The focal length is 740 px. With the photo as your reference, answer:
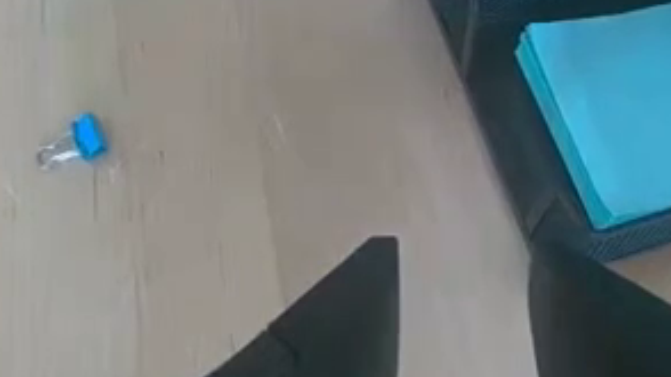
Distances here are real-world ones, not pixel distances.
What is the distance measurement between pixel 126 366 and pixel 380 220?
0.304 ft

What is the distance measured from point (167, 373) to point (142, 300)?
2.6cm

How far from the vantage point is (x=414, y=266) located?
0.246 meters

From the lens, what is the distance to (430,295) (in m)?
0.242

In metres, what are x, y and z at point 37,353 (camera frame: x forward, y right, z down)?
(0.244, -0.093, 0.051)

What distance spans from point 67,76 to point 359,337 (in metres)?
0.238

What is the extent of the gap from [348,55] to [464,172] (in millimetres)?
64

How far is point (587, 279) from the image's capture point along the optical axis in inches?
3.42

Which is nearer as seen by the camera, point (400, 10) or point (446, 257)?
point (446, 257)

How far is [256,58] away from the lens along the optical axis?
28.0cm

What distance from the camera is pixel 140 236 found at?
0.841 ft

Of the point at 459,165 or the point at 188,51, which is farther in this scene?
the point at 188,51

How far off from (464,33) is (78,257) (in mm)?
152

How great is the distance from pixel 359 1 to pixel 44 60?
120 mm

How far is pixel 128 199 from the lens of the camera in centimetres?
26.2

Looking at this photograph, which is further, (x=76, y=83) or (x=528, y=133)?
(x=76, y=83)

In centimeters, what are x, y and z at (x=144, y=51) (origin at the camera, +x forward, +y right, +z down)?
(28.4, -7.1, -5.2)

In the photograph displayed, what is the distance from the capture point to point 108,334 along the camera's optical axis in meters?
0.245

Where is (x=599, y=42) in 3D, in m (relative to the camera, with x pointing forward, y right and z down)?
(0.259, 0.096, -0.053)

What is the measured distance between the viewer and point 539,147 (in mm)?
252

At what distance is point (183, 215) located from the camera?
0.847 feet
